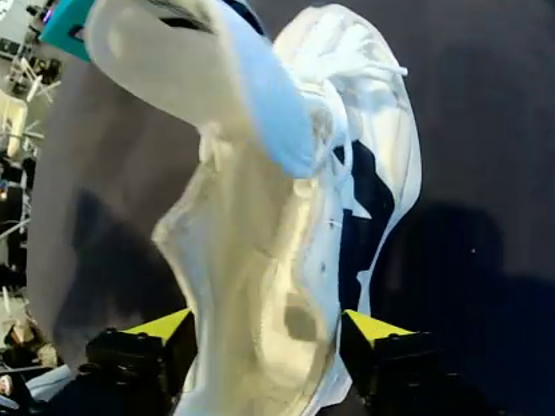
Question: Camera distance of the surface at 60,122 (metres)?
Answer: ~0.488 m

Question: Depth check: is the surface at 283,6 in front of the surface at 456,127 from the camera's point of view? Reply YES or NO.
Answer: NO

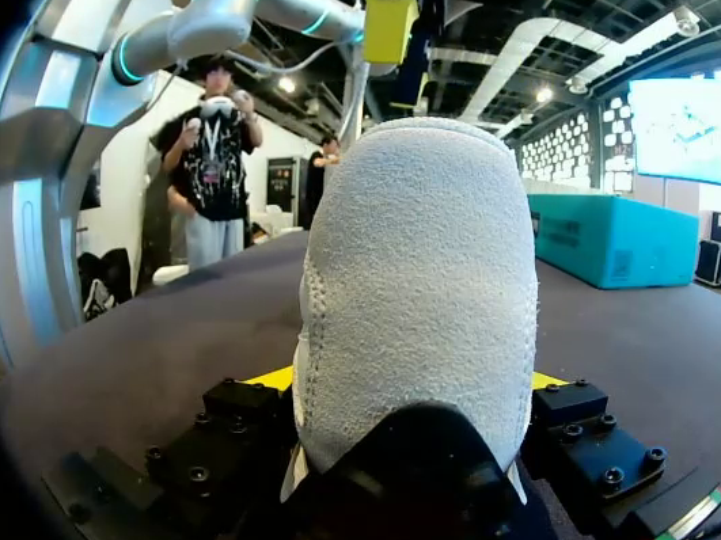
Question: Camera distance of the surface at 162,297 (metres)?
Answer: ~0.298 m

Question: Depth check: is the surface at 481,190 in front of the surface at 492,35 from the camera's point of view? Reply YES or NO.
Answer: YES

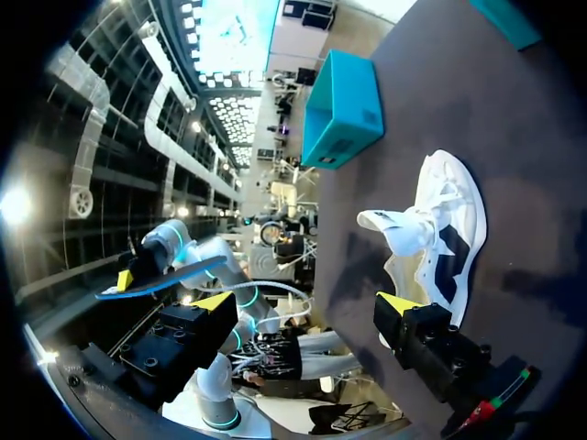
Question: Camera distance of the surface at 427,158 (metres)?
Answer: ~0.233 m

Question: Depth check: is the surface at 215,157 in front of the surface at 346,173 from the camera's point of view? Reply YES or NO.
Answer: NO

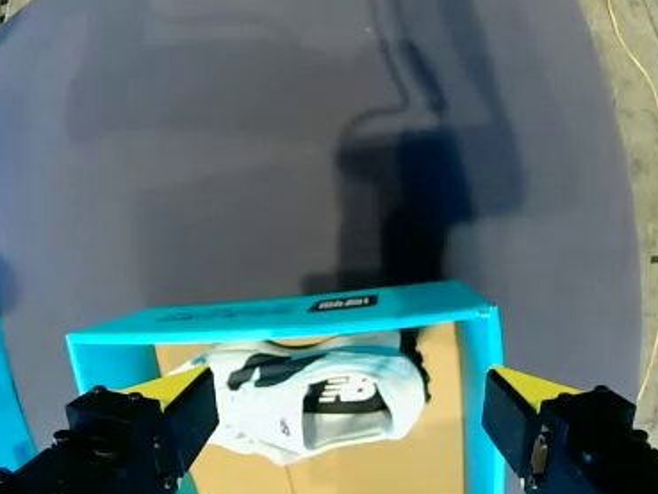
Question: Camera distance of the surface at 642,109 (metres)?
Answer: ~0.973 m

Question: Depth check: is the surface at 475,275 in front of the surface at 608,22 from the camera's point of view? Reply YES or NO.
Answer: YES

